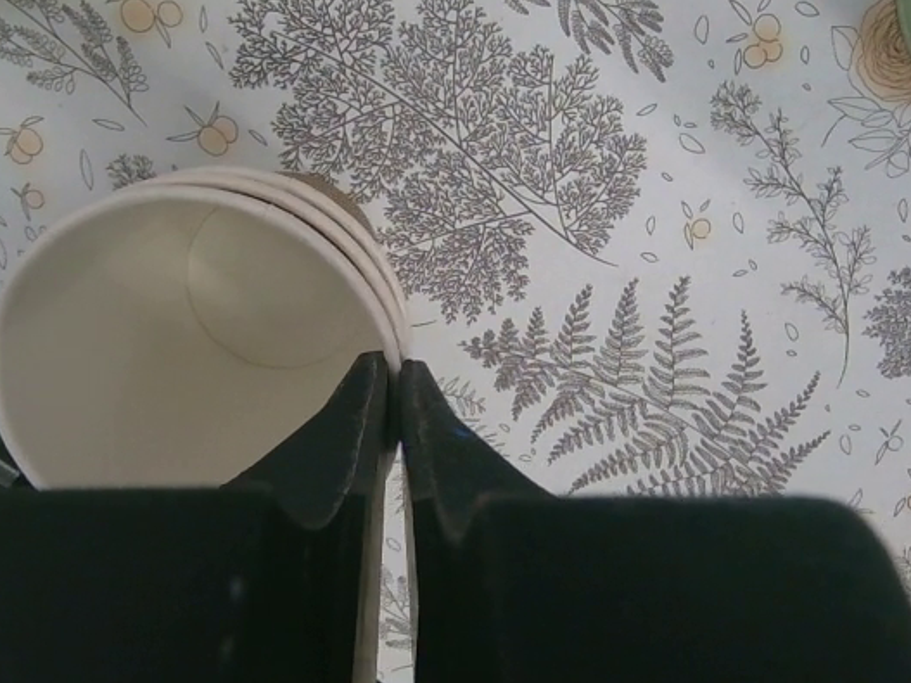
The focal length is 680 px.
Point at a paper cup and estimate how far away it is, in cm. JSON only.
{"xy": [180, 322], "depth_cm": 18.4}
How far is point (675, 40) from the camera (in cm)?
23.4
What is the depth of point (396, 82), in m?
0.24
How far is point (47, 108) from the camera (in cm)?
23.7
